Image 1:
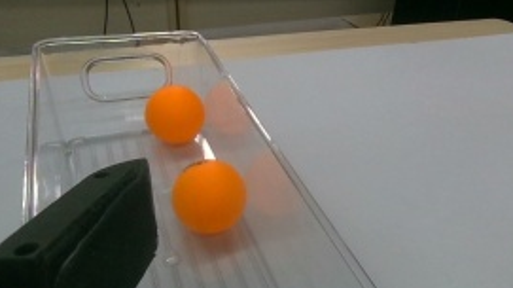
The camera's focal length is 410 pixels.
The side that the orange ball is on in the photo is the left.
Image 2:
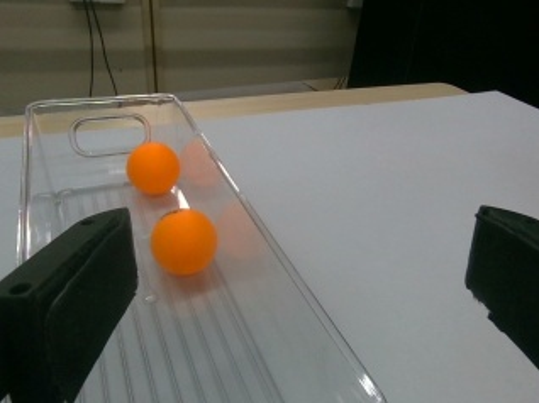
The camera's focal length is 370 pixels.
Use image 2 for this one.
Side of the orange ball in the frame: left.
